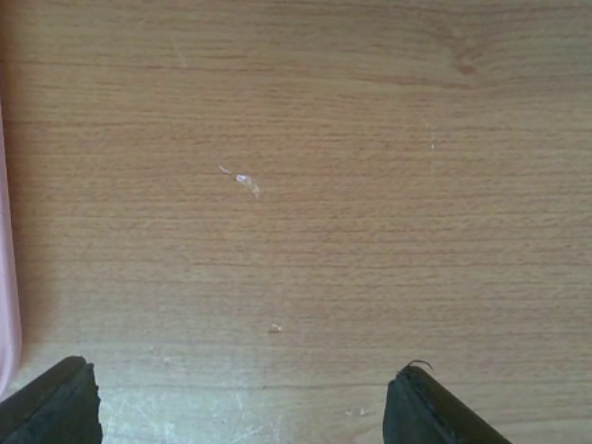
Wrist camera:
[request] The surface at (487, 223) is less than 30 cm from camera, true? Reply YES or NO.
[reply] YES
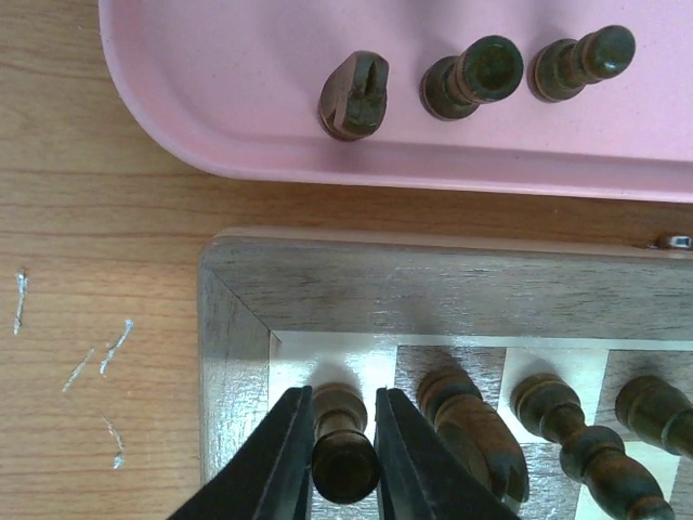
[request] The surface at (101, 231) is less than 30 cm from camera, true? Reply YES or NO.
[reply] YES
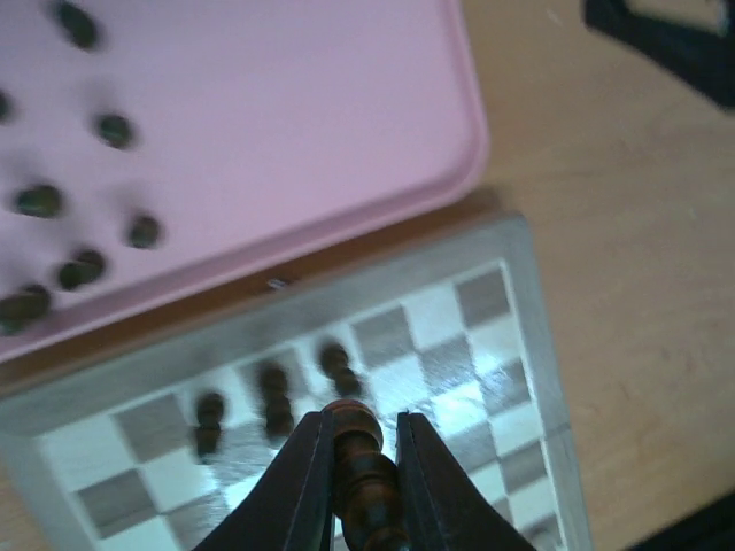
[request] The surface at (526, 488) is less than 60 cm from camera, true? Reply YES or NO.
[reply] YES
